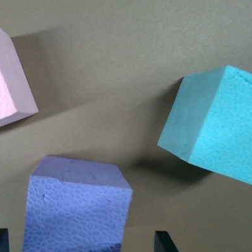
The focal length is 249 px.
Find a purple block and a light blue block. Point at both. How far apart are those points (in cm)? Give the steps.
Purple block: pixel (76, 213), depth ~ 14.2 cm
Light blue block: pixel (233, 125), depth ~ 14.0 cm
Gap in the image plane ~ 10.3 cm
Depth gap = 14.2 - 14.0 = 0.2 cm
Distance = sqrt(gap in the image plane**2 + depth gap**2) = sqrt(10.3**2 + 0.2**2) = 10.3 cm
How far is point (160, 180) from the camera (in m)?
0.207
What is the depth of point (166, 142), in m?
0.183
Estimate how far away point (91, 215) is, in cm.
14.3
